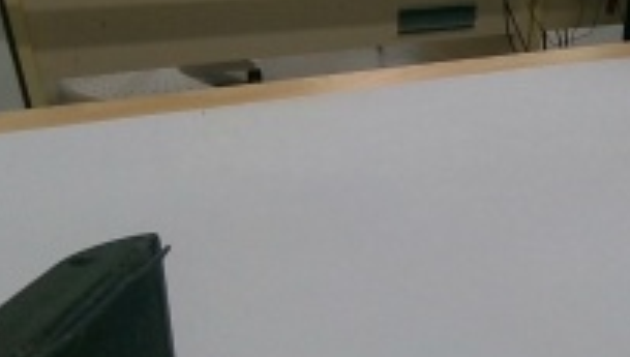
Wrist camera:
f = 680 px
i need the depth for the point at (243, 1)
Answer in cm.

146.4cm

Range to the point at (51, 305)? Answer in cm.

7.5cm

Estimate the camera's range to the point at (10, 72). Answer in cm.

136.0cm

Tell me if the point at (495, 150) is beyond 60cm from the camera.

no

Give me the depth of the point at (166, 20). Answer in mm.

1434mm

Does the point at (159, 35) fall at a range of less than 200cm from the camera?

yes

